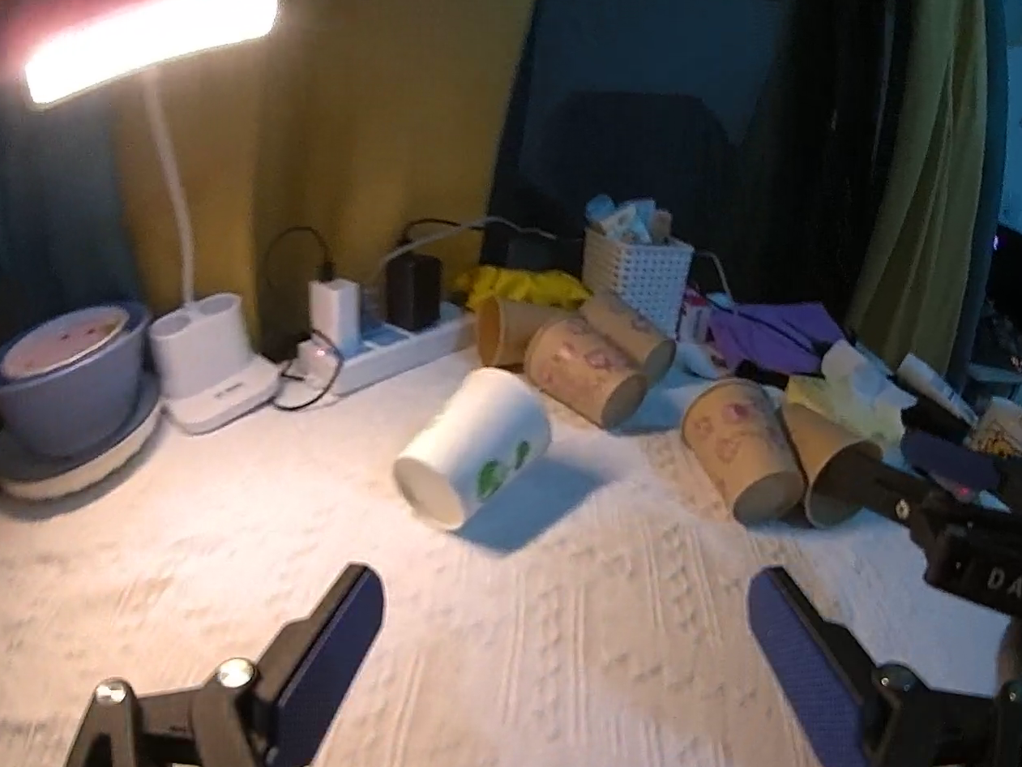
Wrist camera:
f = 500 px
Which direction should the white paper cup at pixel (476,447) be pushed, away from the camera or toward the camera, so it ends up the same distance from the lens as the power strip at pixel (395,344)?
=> away from the camera
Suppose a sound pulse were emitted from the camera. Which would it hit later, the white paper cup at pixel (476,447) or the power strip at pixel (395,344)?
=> the power strip
